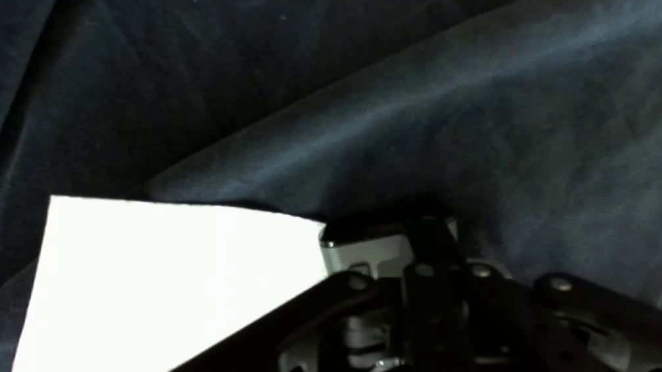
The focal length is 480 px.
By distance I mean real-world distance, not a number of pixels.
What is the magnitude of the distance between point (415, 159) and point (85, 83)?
12.5 cm

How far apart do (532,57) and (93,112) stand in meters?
0.161

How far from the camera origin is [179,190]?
0.170 metres

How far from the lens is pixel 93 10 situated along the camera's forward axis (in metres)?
0.172

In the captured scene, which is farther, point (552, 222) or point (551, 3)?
point (552, 222)

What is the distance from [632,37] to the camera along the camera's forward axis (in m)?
0.191

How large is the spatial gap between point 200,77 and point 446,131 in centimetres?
9.6

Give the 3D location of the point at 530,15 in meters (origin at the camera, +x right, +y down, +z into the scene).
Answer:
(0.069, -0.059, 0.170)

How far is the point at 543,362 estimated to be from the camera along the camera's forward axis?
85mm

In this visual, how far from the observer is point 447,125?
0.622 feet

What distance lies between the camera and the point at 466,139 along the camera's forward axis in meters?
0.191

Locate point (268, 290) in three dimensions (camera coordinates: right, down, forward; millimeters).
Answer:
(-24, 41, 188)

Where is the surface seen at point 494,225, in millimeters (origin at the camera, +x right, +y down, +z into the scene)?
(66, 16, 195)

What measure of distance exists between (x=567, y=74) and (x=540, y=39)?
2.9 centimetres

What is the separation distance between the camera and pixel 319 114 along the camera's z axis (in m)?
0.172

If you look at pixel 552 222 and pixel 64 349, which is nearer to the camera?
pixel 64 349

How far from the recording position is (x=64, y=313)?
6.65 inches

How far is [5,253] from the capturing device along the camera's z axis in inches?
6.99

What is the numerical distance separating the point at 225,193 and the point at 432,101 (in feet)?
0.273
